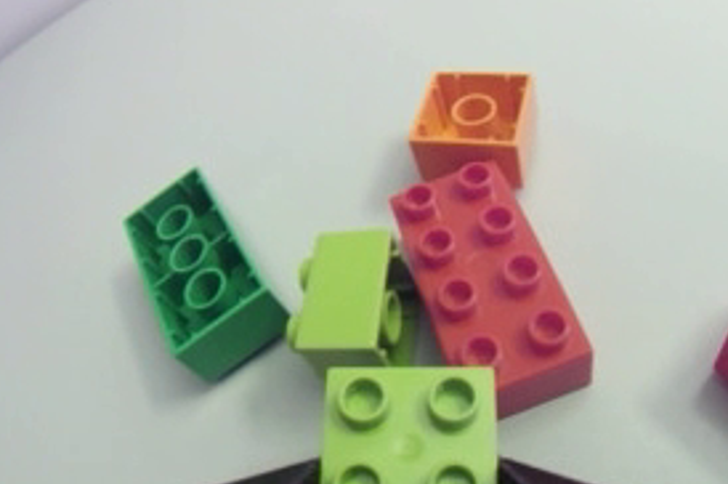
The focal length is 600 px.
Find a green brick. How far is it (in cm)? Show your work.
Pixel: (410, 416)
Opposite edges: (322, 460), (495, 460)
Span in pixels = 495 - 322 = 173 px
True span ≈ 3.2 cm
Depth = focal length × true span / span in pixels = 600 × 3.2 / 173 = 11.1 cm
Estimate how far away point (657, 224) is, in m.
0.158
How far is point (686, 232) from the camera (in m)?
0.155
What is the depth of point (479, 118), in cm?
17.5
